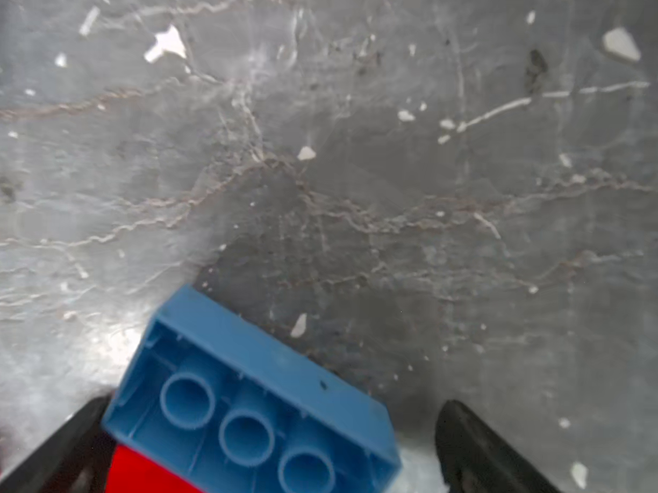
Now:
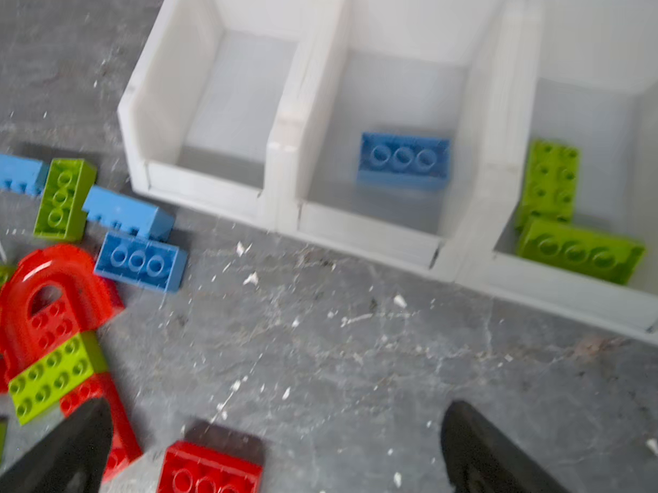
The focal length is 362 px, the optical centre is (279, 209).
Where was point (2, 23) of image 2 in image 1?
out of view
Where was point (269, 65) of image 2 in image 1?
out of view
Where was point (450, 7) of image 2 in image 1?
out of view
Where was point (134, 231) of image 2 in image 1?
out of view
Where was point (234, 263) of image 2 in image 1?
[107, 6]
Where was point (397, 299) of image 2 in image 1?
[611, 41]
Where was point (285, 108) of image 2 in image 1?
out of view
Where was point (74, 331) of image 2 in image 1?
out of view
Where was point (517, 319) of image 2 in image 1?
out of view
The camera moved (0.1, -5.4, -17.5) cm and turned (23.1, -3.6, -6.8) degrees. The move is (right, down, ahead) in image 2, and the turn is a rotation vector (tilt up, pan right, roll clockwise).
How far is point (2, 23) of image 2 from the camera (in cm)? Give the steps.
Match in image 1: out of view, so can't triangulate
Estimated depth ≈ 40.6 cm
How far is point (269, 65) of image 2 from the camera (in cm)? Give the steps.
Match in image 1: out of view, so can't triangulate
Estimated depth ≈ 32.7 cm
